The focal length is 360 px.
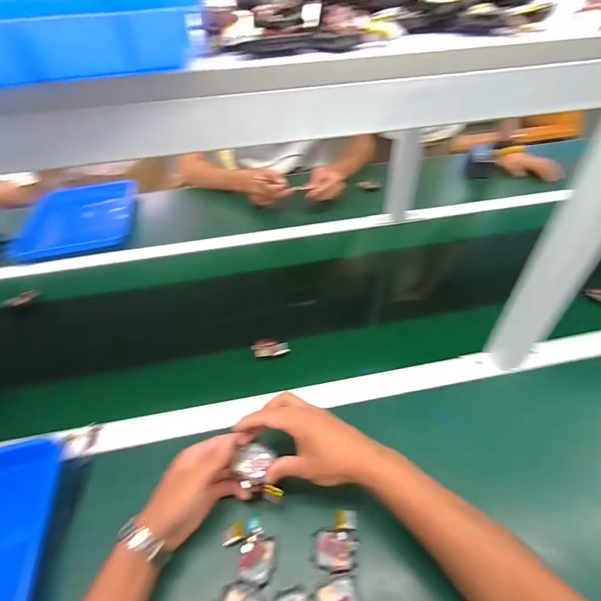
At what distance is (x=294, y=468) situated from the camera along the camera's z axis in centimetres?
38.2

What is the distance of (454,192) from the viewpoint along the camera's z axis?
1093mm

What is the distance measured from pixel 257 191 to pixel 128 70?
62.7 centimetres

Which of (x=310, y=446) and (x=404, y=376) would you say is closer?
(x=310, y=446)

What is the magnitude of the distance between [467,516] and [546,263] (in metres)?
0.299

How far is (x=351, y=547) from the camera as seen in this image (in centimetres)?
38.6

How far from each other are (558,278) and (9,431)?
115.5cm

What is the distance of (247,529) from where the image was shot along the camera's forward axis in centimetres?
40.1

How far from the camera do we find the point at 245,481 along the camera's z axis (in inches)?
15.22

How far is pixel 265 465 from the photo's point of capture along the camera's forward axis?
1.298 feet

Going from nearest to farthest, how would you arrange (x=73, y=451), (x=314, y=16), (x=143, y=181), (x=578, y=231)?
(x=314, y=16)
(x=578, y=231)
(x=73, y=451)
(x=143, y=181)

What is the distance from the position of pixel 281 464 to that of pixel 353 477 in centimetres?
8.2

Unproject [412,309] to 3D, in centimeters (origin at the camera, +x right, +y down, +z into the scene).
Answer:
(40.9, 3.1, 130.2)

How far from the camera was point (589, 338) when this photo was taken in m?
0.765

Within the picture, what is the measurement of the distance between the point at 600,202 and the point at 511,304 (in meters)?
0.166

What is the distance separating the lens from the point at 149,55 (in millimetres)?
237

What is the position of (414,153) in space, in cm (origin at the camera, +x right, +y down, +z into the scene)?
(24.0, -31.1, 75.0)

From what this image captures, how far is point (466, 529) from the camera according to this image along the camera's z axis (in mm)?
318

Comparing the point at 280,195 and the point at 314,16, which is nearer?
the point at 314,16

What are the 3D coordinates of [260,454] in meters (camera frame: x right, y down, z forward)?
(-0.046, 0.175, 0.405)

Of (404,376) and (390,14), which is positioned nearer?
(390,14)

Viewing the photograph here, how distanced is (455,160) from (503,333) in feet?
2.398

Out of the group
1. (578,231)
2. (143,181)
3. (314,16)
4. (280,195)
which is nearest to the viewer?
(314,16)
